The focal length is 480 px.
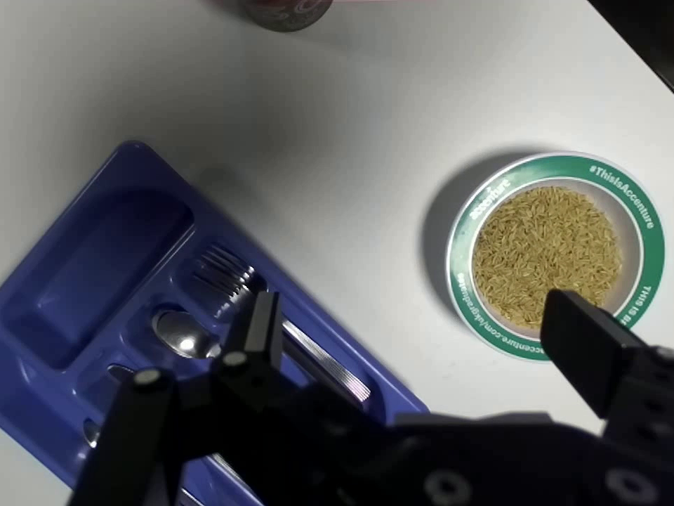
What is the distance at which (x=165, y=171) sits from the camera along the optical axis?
381 millimetres

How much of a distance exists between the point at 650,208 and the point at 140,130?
1.369 ft

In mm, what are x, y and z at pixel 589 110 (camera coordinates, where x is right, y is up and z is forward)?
(208, 117, 405)

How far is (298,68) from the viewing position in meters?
0.406

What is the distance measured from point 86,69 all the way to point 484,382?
0.450m

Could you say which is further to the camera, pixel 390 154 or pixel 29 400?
pixel 29 400

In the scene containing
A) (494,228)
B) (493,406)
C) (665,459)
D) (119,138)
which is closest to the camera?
(665,459)

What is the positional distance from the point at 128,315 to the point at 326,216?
0.620ft

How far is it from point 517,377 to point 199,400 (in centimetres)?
39.3

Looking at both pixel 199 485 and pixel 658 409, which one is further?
pixel 199 485

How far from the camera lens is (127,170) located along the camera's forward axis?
38.8cm

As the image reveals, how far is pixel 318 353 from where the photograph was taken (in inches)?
17.19

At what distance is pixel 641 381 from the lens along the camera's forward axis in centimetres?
10.2

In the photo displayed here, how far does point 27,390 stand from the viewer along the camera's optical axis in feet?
1.494

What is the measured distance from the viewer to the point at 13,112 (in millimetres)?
418

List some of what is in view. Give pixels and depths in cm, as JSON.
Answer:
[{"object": "silver metal spoon", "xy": [182, 334], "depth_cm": 42.4}, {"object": "small round white bowl", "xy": [653, 242], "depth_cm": 37.7}, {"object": "rectangular blue plastic tray", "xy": [131, 169], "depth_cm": 38.8}, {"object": "silver metal fork", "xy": [226, 278], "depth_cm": 42.4}]

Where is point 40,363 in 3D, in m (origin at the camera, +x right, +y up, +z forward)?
(-0.260, -0.097, 0.411)

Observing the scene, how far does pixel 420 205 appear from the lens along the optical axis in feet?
1.383
